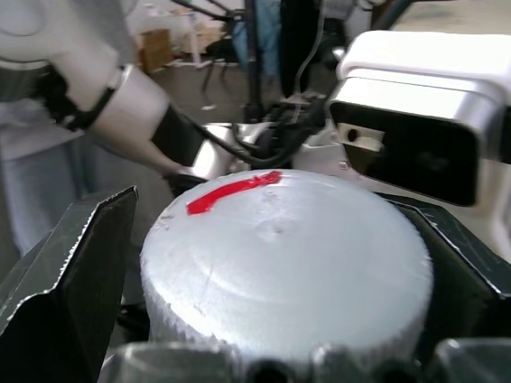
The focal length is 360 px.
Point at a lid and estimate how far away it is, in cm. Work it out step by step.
Position in the image: (294, 266)
Endpoints: (140, 255), (433, 274)
Size in the image = √((433 − 140)² + (274 − 255)²) = 294 px
True size ≈ 5.5 cm
Distance = focal length × true size / size in the image = 360 × 5.5 / 294 = 6.7 cm
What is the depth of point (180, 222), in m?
0.077
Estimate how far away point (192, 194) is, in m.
0.088
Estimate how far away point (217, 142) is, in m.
0.315
